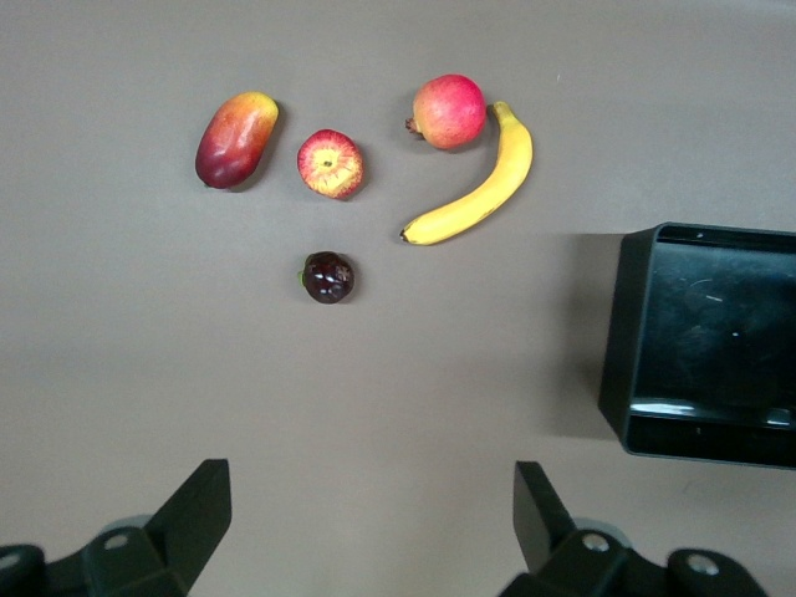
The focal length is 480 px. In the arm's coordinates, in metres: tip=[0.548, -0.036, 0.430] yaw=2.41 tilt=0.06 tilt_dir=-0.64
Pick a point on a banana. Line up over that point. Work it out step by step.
Banana: pixel (443, 223)
Going straight down, the gripper lands at: (413, 321)
Gap right in the picture ≈ 0.037 m
Gap up in the picture ≈ 0.116 m
Picture right, in the arm's axes = (cos(yaw), sin(yaw)) = (cos(2.41), sin(2.41)) = (-0.744, 0.668)
Picture up, in the arm's axes = (-sin(yaw), cos(yaw)) = (-0.668, -0.744)
Move = gap right * picture right + gap up * picture up = 0.037 * (-0.744, 0.668) + 0.116 * (-0.668, -0.744) = (-0.105, -0.062) m
New position = tip + move = (0.548, -0.036) + (-0.105, -0.062) = (0.443, -0.098) m
Distance to move = sqrt((-0.105)^2 + (-0.062)^2) = 0.122 m
Lined up already (within 0.02 m)? 0.122 >= 0.02, so no
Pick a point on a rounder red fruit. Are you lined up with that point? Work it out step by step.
Rounder red fruit: pixel (449, 106)
Going straight down, the gripper lands at: (413, 321)
Gap right in the picture ≈ 0.044 m
Gap up in the picture ≈ 0.233 m
Picture right, in the arm's axes = (cos(yaw), sin(yaw)) = (cos(2.41), sin(2.41)) = (-0.744, 0.668)
Picture up, in the arm's axes = (-sin(yaw), cos(yaw)) = (-0.668, -0.744)
Move = gap right * picture right + gap up * picture up = 0.044 * (-0.744, 0.668) + 0.233 * (-0.668, -0.744) = (-0.188, -0.144) m
New position = tip + move = (0.548, -0.036) + (-0.188, -0.144) = (0.360, -0.180) m
Distance to move = sqrt((-0.188)^2 + (-0.144)^2) = 0.237 m
Lined up (within 0.02 m)? 0.237 >= 0.02, so no
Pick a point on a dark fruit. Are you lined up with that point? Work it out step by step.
Dark fruit: pixel (327, 276)
Going straight down, the gripper lands at: (413, 321)
Gap right in the picture ≈ -0.094 m
Gap up in the picture ≈ 0.058 m
Picture right, in the arm's axes = (cos(yaw), sin(yaw)) = (cos(2.41), sin(2.41)) = (-0.744, 0.668)
Picture up, in the arm's axes = (-sin(yaw), cos(yaw)) = (-0.668, -0.744)
Move = gap right * picture right + gap up * picture up = -0.094 * (-0.744, 0.668) + 0.058 * (-0.668, -0.744) = (0.031, -0.106) m
New position = tip + move = (0.548, -0.036) + (0.031, -0.106) = (0.579, -0.142) m
Distance to move = sqrt(0.031^2 + (-0.106)^2) = 0.110 m
Lined up (within 0.02 m)? 0.110 >= 0.02, so no
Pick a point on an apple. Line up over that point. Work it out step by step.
Apple: pixel (330, 158)
Going straight down, the gripper lands at: (413, 321)
Gap right in the picture ≈ -0.083 m
Gap up in the picture ≈ 0.185 m
Picture right, in the arm's axes = (cos(yaw), sin(yaw)) = (cos(2.41), sin(2.41)) = (-0.744, 0.668)
Picture up, in the arm's axes = (-sin(yaw), cos(yaw)) = (-0.668, -0.744)
Move = gap right * picture right + gap up * picture up = -0.083 * (-0.744, 0.668) + 0.185 * (-0.668, -0.744) = (-0.062, -0.193) m
New position = tip + move = (0.548, -0.036) + (-0.062, -0.193) = (0.486, -0.229) m
Distance to move = sqrt((-0.062)^2 + (-0.193)^2) = 0.203 m
Lined up already (within 0.02 m)? 0.203 >= 0.02, so no
